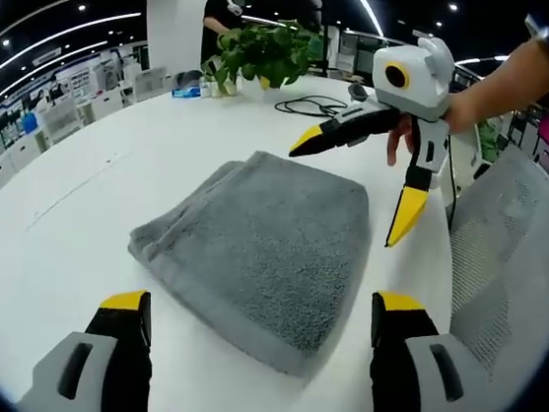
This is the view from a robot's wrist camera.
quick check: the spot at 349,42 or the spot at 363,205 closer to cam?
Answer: the spot at 363,205
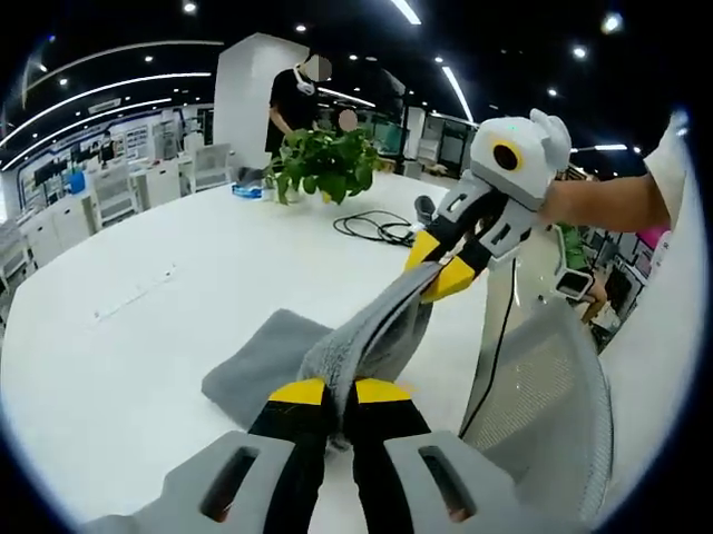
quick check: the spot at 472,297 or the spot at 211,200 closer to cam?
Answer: the spot at 472,297
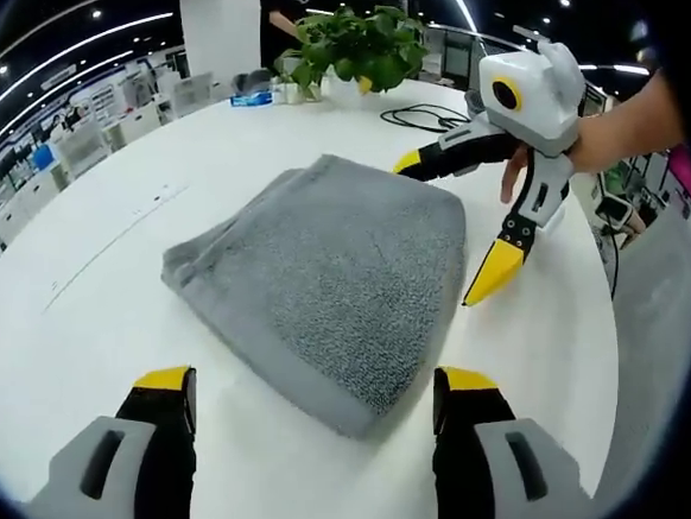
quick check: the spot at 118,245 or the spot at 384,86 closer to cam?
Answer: the spot at 118,245
